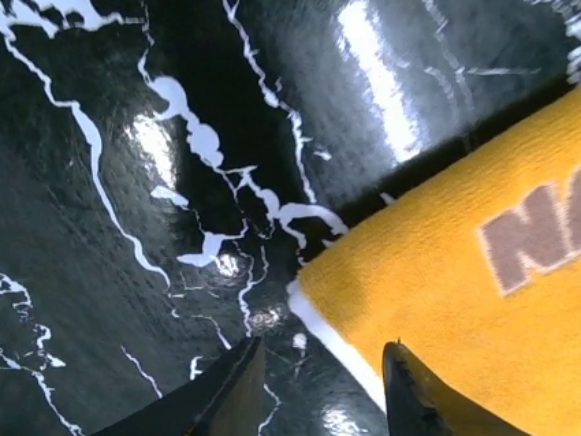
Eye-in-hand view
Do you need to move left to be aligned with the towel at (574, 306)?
No
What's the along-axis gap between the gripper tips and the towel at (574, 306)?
Depth-wise, along the approach, the towel at (574, 306) lies in front of the fingers by 4 centimeters.
